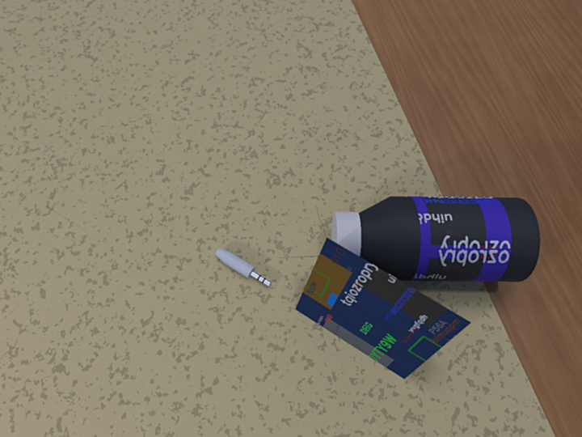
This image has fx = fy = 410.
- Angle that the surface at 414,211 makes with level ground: 18 degrees
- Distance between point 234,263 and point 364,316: 3.3in
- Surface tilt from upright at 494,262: 40 degrees
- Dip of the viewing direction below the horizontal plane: 68 degrees
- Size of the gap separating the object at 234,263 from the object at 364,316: 0.8in
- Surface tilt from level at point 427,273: 70 degrees
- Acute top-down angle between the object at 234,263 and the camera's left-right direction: 32 degrees
